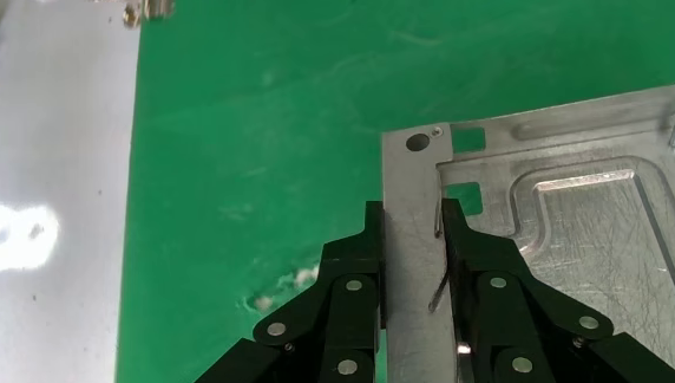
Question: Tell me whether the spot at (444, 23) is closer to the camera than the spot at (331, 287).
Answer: No.

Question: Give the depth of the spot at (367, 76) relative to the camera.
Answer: Around 280 mm.

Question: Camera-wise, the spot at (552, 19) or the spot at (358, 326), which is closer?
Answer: The spot at (358, 326).

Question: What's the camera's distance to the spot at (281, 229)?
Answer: Around 268 mm.

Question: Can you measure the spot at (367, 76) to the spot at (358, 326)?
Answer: Around 196 mm.

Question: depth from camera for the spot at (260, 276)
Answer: Around 264 mm.

